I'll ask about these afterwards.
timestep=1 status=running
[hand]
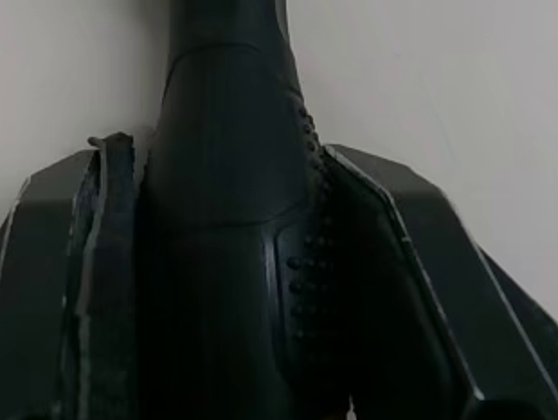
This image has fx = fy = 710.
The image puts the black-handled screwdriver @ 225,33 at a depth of 9.0 cm.
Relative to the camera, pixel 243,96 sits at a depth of 8.6 cm.
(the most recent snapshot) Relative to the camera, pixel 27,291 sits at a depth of 6.1 cm.
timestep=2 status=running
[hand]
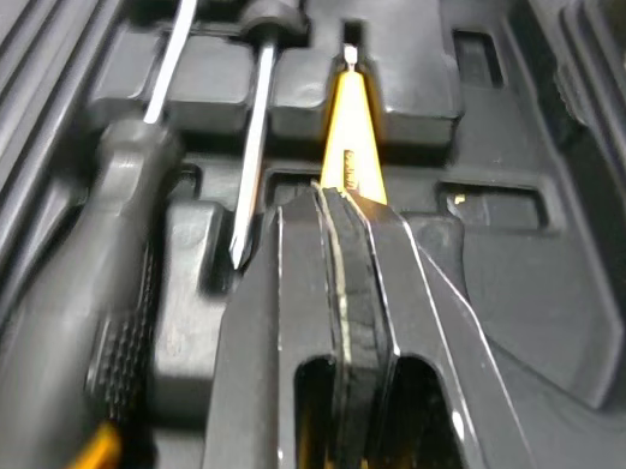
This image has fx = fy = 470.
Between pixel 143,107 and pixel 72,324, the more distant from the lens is pixel 143,107.
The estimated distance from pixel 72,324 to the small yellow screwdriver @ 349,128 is 7.9 cm.
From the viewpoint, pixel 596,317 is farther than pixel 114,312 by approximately 2.5 cm.
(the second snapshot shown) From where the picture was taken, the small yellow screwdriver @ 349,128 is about 12.3 cm away.
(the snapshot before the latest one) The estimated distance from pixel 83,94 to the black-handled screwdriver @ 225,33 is 2.9 cm.
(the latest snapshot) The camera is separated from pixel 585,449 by 8.7 cm.
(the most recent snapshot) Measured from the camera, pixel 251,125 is 13.0 cm away.
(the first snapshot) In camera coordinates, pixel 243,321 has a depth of 7.4 cm.
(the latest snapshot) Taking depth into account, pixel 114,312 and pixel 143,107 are 6.5 cm apart.
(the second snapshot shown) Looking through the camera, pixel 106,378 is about 8.3 cm away.
